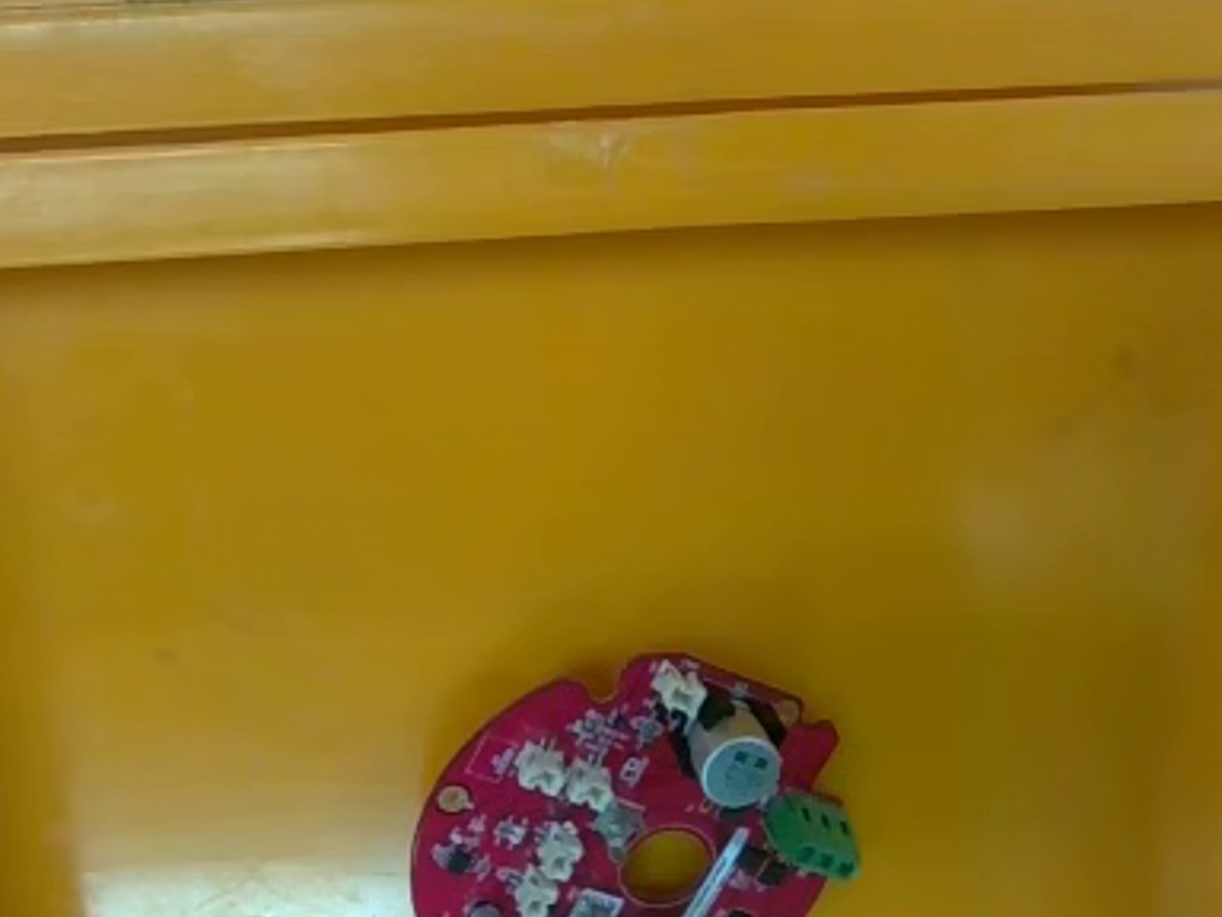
Query: Would the bare yellow bin located at (345, 122) appear on the left or right if this photo were shown unmirrored? Format: JSON
Result: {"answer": "left"}
Query: Would turning the camera right swing it toward or away from the bare yellow bin located at (345, 122)? Format: JSON
Result: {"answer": "away from"}
Query: Starting from the centre of the picture, which direction leads toward the green connector, right or left? Format: JSON
Result: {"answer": "right"}
